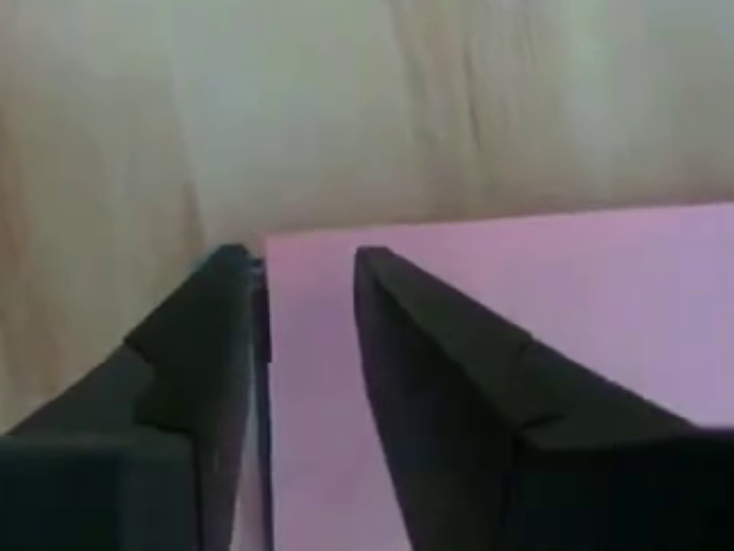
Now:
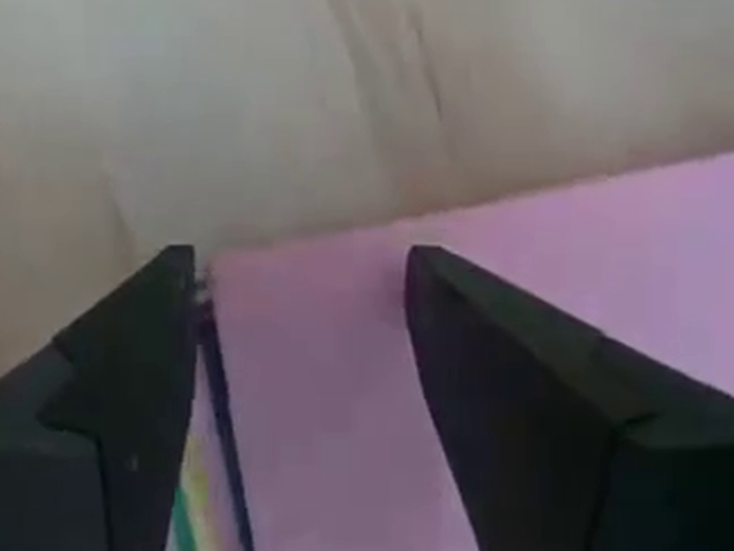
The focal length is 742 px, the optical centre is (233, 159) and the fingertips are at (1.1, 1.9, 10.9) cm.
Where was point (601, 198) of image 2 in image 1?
[589, 228]
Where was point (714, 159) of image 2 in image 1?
[690, 208]
